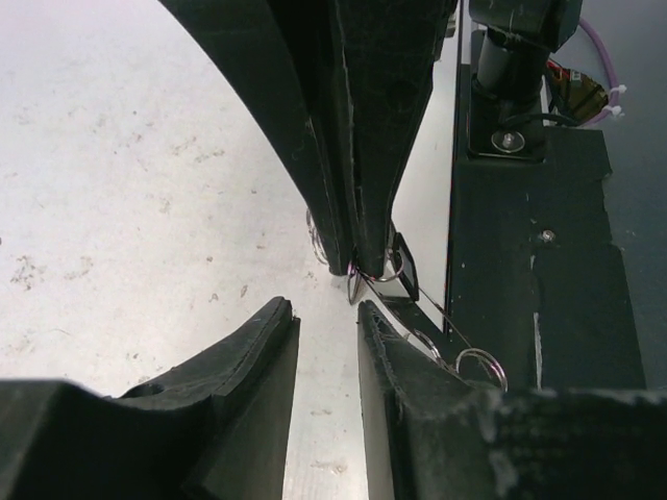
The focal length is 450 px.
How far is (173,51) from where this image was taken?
1.795ft

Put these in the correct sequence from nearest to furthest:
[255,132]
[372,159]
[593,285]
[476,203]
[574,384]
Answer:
1. [372,159]
2. [574,384]
3. [593,285]
4. [476,203]
5. [255,132]

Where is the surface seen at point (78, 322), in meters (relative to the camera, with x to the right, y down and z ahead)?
(-0.201, 0.057, 0.355)

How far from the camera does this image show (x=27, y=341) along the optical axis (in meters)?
0.349

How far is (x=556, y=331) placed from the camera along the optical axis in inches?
12.79

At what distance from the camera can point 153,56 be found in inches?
21.36

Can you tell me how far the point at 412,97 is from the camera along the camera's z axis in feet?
0.367

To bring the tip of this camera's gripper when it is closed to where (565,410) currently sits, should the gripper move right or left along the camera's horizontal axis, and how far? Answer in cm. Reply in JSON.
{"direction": "right", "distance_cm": 2.0}

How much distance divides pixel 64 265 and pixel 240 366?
0.366 meters

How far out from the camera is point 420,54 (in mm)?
101

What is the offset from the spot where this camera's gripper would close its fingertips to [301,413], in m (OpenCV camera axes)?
(-0.018, 0.092, 0.156)

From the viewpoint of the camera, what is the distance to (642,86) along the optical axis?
0.460m

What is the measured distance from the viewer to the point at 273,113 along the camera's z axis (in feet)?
0.390

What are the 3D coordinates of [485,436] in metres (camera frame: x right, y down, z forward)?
(0.010, 0.013, 0.030)

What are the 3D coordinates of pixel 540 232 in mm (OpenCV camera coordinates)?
(172, -14, 371)

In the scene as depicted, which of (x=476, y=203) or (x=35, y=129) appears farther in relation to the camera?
(x=35, y=129)

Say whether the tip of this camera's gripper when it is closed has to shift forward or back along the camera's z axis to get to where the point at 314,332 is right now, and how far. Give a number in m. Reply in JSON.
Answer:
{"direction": "forward", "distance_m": 0.188}

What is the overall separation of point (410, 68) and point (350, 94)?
0.052 ft

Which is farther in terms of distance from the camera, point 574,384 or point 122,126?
point 122,126

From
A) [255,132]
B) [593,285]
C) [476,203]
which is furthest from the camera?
[255,132]

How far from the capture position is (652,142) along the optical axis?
1.372 ft

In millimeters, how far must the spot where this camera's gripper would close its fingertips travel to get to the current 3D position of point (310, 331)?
194

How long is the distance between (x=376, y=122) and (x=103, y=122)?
0.458 metres

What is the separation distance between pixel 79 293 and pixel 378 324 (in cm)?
33.7

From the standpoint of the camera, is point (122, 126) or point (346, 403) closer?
point (346, 403)

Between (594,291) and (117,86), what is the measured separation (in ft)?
1.729

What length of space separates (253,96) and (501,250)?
0.978ft
